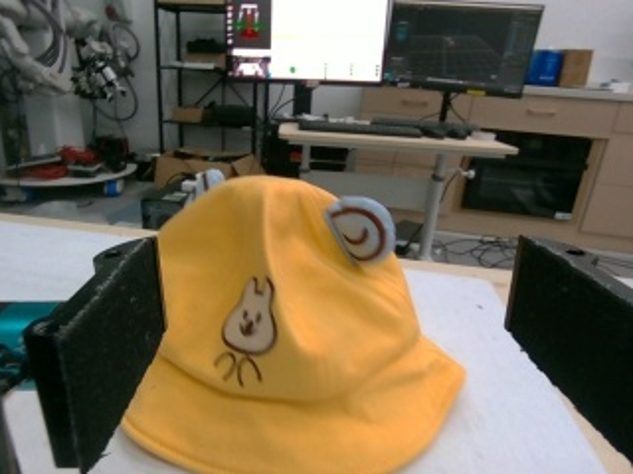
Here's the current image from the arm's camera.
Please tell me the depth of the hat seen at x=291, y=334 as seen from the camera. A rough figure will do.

20 centimeters.

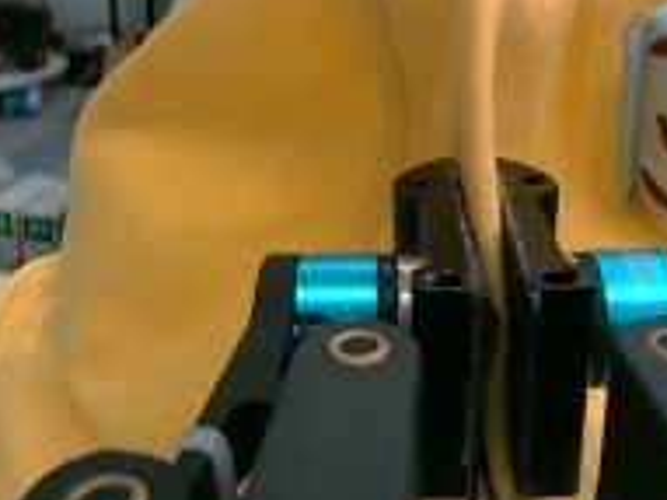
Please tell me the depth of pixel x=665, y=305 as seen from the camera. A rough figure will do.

8 centimeters.

